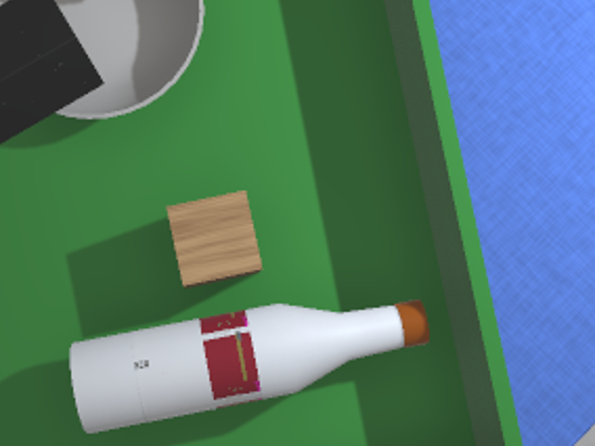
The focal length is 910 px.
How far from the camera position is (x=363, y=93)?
656mm

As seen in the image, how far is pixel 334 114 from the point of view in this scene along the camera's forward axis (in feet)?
2.140

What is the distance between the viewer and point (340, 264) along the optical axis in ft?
2.104

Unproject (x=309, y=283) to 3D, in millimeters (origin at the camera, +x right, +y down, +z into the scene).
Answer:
(8, 43, 638)

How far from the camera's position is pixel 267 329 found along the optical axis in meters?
0.577

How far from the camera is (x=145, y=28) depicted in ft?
2.109

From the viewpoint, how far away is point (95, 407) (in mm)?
561

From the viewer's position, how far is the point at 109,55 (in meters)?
0.639

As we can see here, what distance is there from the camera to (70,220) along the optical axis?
628 mm

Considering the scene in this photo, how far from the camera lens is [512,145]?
2.185 feet
